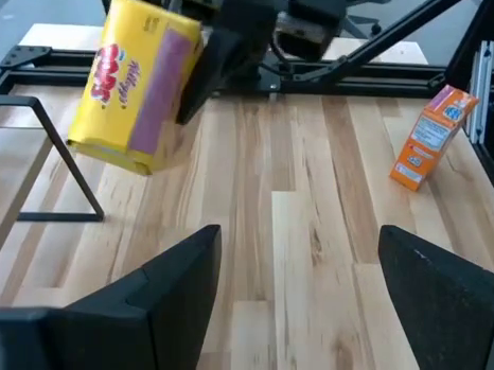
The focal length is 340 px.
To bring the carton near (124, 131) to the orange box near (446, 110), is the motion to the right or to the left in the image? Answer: right
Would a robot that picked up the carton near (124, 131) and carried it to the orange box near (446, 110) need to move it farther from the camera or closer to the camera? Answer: farther
